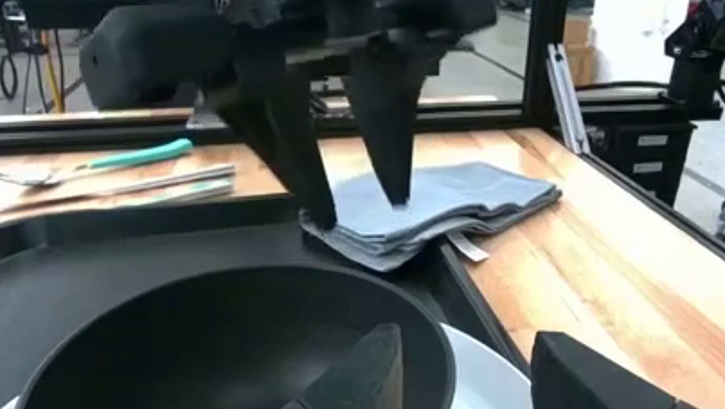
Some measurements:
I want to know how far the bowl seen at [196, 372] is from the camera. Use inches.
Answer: 11.2
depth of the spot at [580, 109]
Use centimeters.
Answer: 68.8
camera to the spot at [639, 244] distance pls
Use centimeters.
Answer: 46.3
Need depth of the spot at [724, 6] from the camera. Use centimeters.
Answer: 68.6
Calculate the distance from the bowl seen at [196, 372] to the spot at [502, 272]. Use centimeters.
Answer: 23.8
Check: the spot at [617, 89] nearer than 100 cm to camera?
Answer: yep
